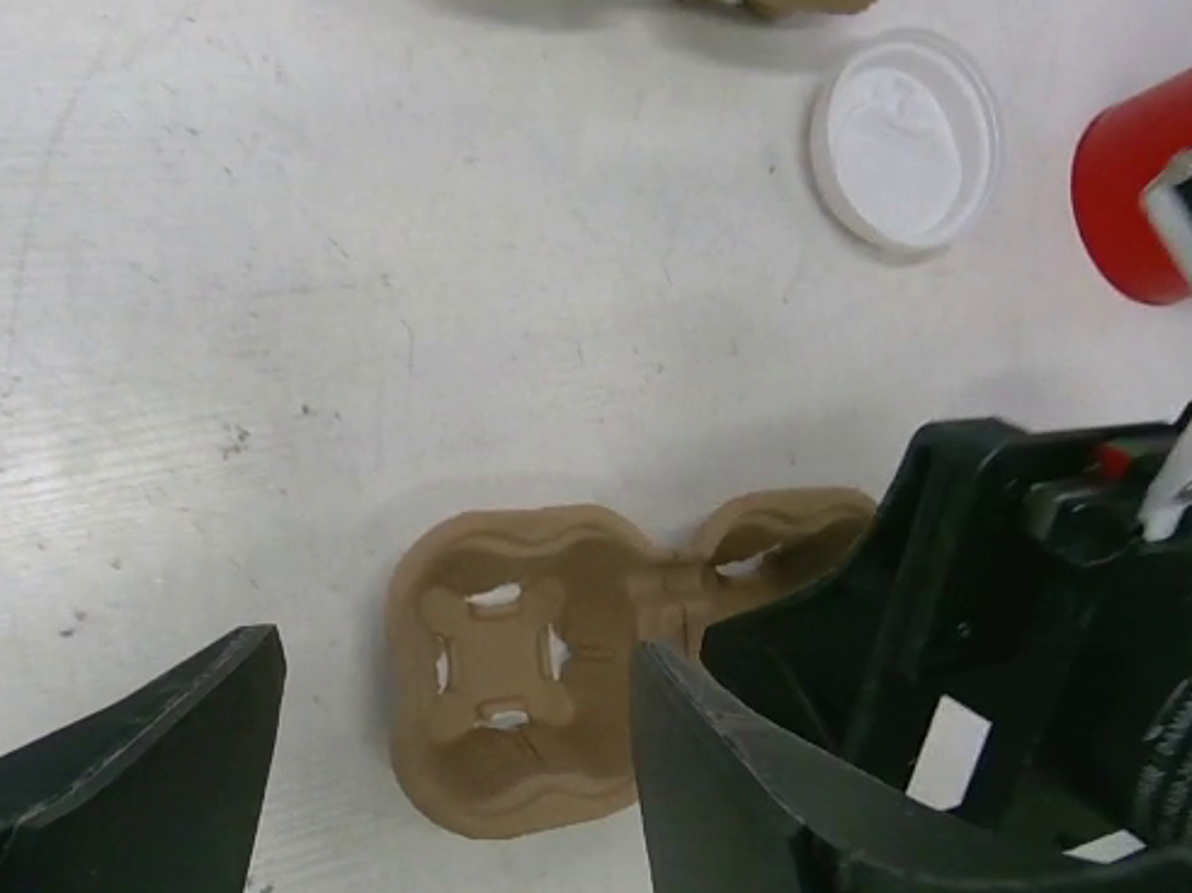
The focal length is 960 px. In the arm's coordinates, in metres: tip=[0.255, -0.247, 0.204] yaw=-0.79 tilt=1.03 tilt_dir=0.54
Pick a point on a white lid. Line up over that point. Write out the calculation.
White lid: at (906, 122)
Going straight down, the gripper lands at: (269, 643)
Error right in the picture ≈ 0.268 m
Error up in the picture ≈ 0.231 m
Picture right, in the arm's axes = (cos(yaw), sin(yaw)) = (cos(-0.79), sin(-0.79)) = (0.704, -0.710)
Picture up, in the arm's axes = (-sin(yaw), cos(yaw)) = (0.710, 0.704)
Move = error right · picture right + error up · picture up = 0.268 · (0.704, -0.710) + 0.231 · (0.710, 0.704) = (0.353, -0.028) m
Goal = tip + move = (0.255, -0.247) + (0.353, -0.028) = (0.608, -0.275) m
Length of the move = √(0.353² + (-0.028)²) = 0.354 m
Lined up already (within 0.02 m)? 0.354 ≥ 0.02, so no
